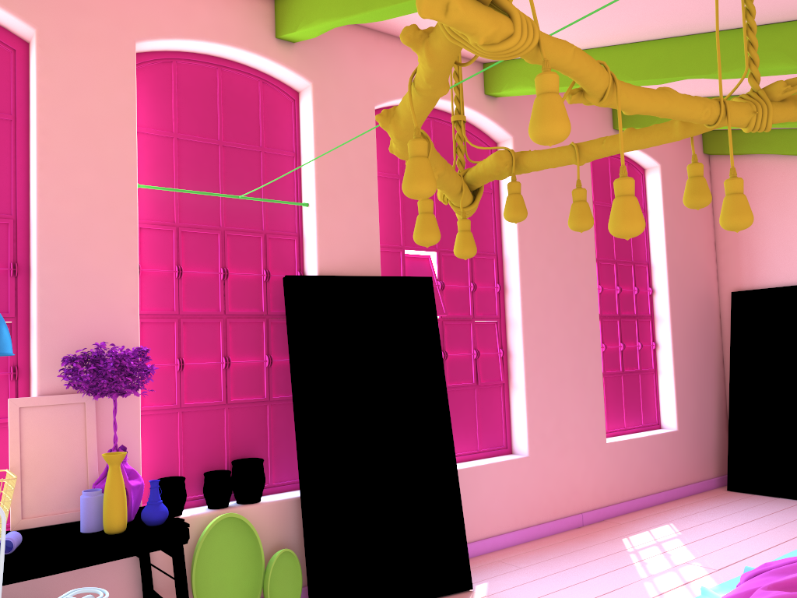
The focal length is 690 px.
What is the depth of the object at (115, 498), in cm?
339.7
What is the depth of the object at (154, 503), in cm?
352.6
